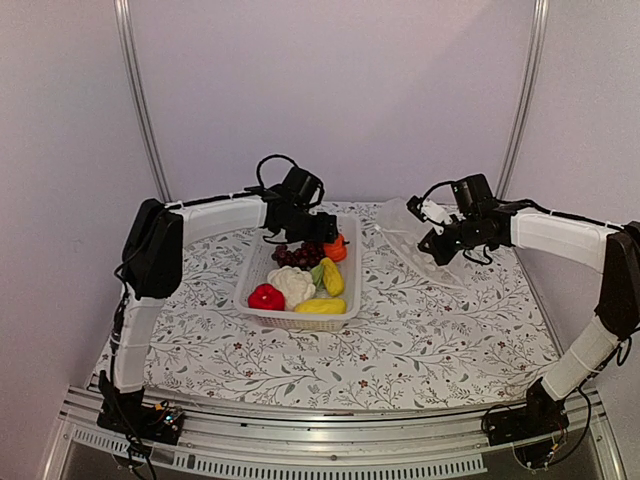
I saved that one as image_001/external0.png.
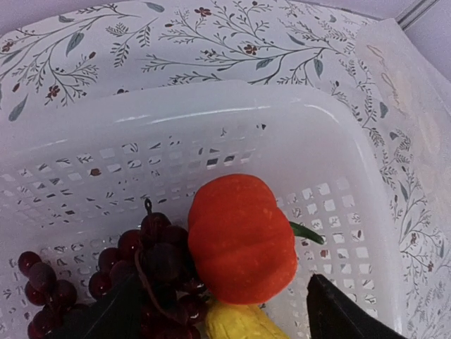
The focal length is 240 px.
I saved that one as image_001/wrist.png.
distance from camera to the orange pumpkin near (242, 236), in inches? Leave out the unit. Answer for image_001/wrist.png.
4.3
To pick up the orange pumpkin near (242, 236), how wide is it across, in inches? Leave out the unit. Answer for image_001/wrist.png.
2.0
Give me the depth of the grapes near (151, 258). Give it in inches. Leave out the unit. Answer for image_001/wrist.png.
4.2
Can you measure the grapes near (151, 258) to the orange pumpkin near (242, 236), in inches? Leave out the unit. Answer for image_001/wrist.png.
1.8
